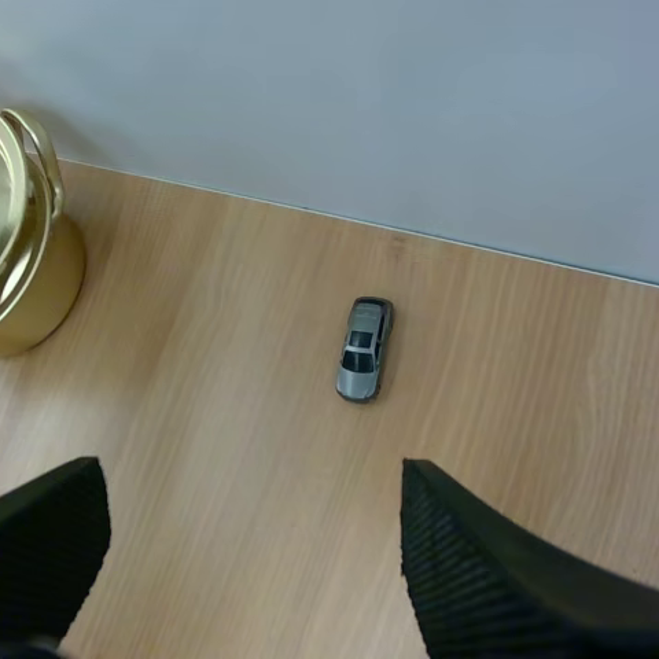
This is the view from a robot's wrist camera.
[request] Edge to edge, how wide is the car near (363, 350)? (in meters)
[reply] 0.024 m.
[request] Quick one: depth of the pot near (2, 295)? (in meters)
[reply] 0.335 m.
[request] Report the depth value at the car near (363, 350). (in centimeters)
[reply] 32.0 cm.
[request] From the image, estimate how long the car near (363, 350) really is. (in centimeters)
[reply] 6.5 cm.
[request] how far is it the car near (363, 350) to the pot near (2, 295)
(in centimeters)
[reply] 23.1 cm.
